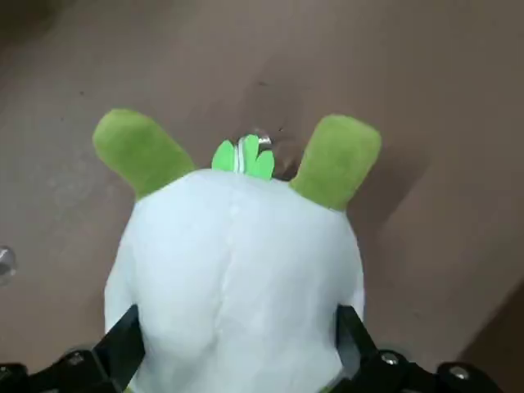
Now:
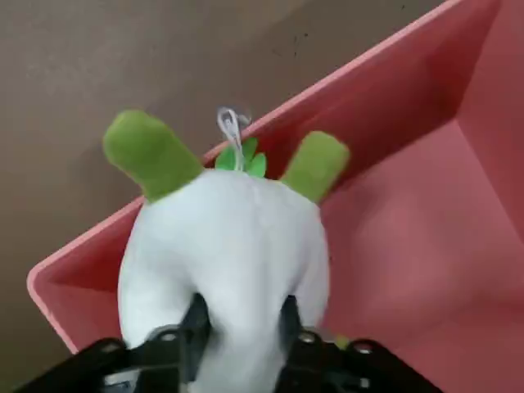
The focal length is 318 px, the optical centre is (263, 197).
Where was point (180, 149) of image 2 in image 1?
moved
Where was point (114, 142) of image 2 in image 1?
moved
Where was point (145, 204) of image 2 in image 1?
moved
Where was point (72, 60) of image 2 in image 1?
out of view
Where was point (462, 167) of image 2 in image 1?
out of view
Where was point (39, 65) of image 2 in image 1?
out of view
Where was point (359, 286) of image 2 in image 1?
out of view
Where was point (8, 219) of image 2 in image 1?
out of view
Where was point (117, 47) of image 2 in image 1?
out of view
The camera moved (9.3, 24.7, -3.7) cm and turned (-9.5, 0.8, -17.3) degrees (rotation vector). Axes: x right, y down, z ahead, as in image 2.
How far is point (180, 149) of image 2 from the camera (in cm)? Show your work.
Same point in image 1: it moved, so can't triangulate
Estimated depth ≈ 13.3 cm
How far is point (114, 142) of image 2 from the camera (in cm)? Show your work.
Same point in image 1: it moved, so can't triangulate
Estimated depth ≈ 11.8 cm
